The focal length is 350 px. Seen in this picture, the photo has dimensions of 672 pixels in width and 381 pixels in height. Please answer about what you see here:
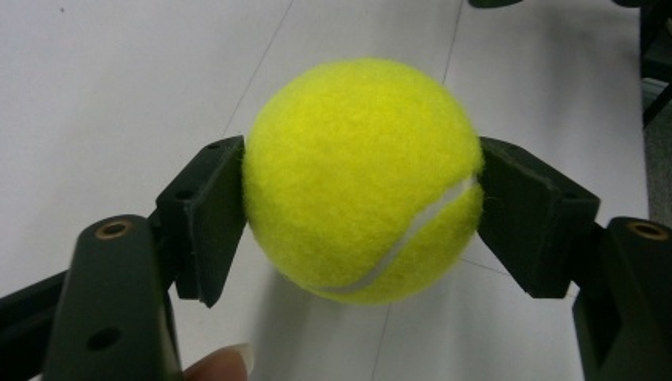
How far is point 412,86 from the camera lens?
0.284 feet

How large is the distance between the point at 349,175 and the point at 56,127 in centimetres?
15.1

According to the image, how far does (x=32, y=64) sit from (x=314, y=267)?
7.10 inches

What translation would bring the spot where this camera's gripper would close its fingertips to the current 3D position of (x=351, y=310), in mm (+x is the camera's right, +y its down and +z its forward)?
(1, 51, 27)

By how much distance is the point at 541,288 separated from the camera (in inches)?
3.24

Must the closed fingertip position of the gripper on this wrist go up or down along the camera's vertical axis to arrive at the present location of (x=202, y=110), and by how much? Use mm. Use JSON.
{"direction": "up", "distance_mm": 34}

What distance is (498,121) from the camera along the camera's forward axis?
177 millimetres

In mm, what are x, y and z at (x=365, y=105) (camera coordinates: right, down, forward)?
(7, -20, 81)

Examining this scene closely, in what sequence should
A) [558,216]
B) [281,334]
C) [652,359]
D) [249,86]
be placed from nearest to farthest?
[652,359], [558,216], [281,334], [249,86]

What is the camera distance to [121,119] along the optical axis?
15.8cm

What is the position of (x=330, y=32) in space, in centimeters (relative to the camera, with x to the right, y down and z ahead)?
(-0.3, -8.8, 19.0)

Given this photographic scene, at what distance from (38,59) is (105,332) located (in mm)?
181

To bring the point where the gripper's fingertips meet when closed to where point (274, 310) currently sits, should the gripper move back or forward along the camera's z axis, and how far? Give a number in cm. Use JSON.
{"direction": "forward", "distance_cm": 2.5}

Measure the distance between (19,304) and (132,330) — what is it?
3.1 cm

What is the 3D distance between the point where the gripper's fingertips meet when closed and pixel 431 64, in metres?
0.113

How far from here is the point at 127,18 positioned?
181 millimetres

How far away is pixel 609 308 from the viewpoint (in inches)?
2.70

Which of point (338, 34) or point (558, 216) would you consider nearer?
point (558, 216)

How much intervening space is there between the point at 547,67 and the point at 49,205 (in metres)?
0.255

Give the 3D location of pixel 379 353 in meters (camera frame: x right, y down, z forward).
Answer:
(0.016, 0.061, 0.130)

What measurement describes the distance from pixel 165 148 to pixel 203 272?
0.318 ft

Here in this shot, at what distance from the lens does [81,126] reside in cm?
15.4

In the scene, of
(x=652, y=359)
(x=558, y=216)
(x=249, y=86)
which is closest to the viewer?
(x=652, y=359)

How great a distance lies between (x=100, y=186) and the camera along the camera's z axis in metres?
0.145

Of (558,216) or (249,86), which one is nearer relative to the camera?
(558,216)

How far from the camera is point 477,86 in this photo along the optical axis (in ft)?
0.605
